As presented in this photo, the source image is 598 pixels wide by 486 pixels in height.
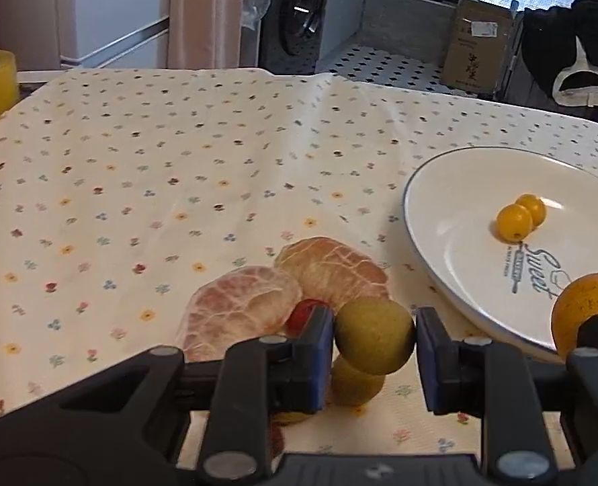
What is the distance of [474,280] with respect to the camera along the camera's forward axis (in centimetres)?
29.6

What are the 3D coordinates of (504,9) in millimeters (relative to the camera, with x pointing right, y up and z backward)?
(1040, 1206, -2225)

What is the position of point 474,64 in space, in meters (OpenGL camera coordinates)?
(0.873, 0.898, -2.299)

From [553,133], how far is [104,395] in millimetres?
530

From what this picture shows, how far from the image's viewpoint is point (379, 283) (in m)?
0.27

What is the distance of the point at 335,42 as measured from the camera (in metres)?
2.38

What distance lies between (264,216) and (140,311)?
10.5cm

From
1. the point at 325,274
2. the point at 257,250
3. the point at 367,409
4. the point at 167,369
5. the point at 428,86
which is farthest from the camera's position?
the point at 428,86

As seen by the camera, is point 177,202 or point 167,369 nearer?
point 167,369

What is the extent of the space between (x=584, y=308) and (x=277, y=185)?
0.739ft

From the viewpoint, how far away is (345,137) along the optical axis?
1.409 feet

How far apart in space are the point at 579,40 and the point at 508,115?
764 millimetres

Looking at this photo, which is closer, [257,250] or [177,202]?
[257,250]

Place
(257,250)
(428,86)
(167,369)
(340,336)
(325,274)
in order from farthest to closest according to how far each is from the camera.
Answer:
(428,86) > (257,250) > (325,274) > (340,336) > (167,369)

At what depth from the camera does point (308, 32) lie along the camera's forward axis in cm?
193.0

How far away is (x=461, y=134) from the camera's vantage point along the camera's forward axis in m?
0.46

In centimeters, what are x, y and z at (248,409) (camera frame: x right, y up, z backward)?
(-0.9, -2.7, -7.8)

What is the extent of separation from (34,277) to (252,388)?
0.24 meters

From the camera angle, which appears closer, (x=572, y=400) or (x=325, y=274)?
(x=572, y=400)

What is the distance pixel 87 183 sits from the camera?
339mm

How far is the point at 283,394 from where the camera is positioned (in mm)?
106

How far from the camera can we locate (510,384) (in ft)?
0.27

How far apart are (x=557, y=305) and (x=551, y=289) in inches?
4.83
